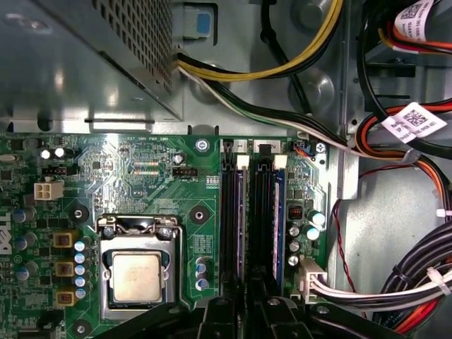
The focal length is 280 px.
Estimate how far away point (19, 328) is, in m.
0.178
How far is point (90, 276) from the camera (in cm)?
17.5
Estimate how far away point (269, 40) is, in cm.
17.8
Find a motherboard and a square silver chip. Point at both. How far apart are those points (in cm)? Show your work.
Motherboard: at (121, 225), depth ≈ 17.2 cm
Square silver chip: at (135, 280), depth ≈ 17.2 cm
Offset across the image ≈ 3.5 cm
Depth offset = 17.2 − 17.2 = 0.0 cm
Total distance = √(offset across the image² + depth offset²) = √(3.5² + 0.0²) = 3.5 cm
